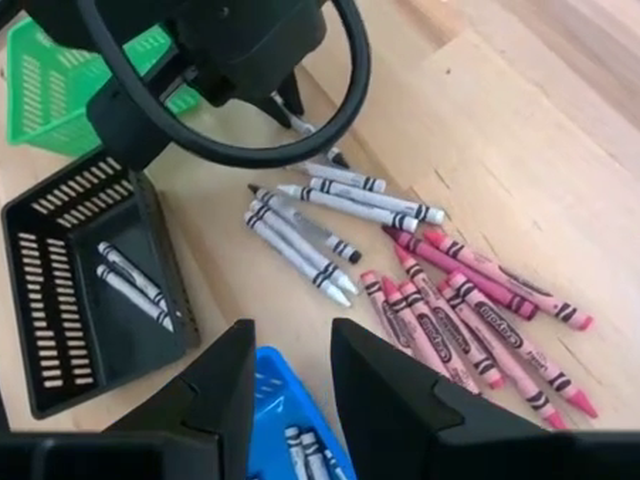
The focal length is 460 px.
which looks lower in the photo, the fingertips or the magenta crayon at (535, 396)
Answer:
the magenta crayon at (535, 396)
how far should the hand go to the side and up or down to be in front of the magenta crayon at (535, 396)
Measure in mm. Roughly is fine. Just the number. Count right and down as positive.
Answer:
(+127, +86)
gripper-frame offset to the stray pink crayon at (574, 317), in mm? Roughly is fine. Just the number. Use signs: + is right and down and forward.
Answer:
(+148, +51, +105)
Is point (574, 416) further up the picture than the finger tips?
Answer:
no
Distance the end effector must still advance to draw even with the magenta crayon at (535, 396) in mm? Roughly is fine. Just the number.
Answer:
88
